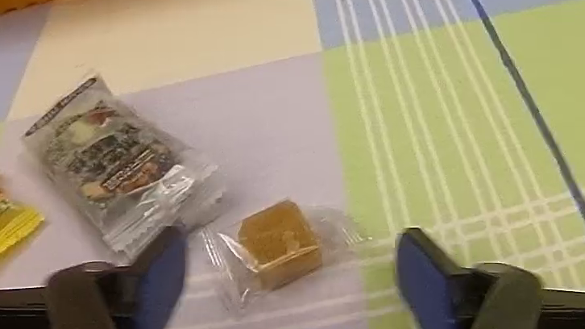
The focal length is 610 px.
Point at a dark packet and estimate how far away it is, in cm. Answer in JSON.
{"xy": [119, 168], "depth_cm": 19.3}
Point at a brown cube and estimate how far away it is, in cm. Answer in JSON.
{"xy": [280, 244], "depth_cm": 17.3}
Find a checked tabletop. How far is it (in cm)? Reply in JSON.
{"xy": [454, 39], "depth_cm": 24.6}
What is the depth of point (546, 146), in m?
0.196
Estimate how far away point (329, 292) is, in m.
0.171
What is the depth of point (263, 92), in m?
0.242
